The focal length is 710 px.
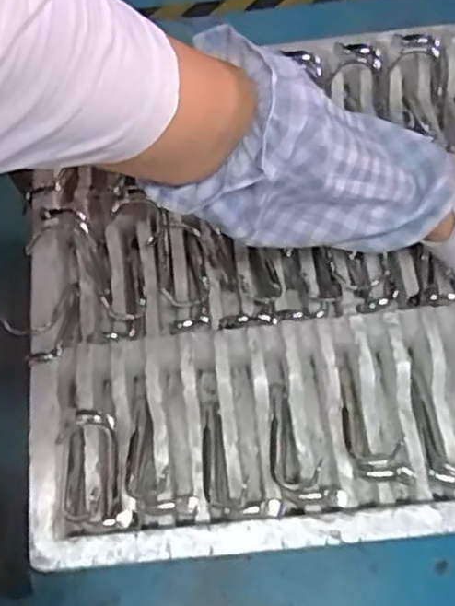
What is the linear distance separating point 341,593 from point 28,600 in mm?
484

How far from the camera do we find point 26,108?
0.876 ft

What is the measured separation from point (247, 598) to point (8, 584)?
37.5 centimetres

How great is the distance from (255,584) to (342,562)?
13.8cm

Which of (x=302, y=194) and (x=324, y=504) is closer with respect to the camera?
(x=302, y=194)

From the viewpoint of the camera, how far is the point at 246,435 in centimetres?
75.4

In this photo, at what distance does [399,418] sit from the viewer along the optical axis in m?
0.72

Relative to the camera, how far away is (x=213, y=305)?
76.2 centimetres

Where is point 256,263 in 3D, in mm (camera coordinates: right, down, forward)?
(30, -45, 771)

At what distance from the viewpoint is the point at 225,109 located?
14.96 inches

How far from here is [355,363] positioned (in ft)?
2.35

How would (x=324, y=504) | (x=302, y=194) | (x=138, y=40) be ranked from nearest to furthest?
(x=138, y=40) < (x=302, y=194) < (x=324, y=504)

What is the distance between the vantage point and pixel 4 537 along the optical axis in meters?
1.19

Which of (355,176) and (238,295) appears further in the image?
(238,295)

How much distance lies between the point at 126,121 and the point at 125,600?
101.6 cm

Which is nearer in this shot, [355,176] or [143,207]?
[355,176]

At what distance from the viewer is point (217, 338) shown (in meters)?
0.72

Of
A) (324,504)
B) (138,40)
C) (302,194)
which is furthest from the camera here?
(324,504)

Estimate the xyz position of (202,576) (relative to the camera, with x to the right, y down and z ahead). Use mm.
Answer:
(-43, 419, 1166)

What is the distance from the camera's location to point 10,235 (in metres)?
1.25

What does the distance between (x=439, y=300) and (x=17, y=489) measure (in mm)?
807

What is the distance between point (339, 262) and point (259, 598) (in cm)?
62.4

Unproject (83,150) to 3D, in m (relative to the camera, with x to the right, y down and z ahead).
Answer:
(-0.067, -0.071, 0.317)
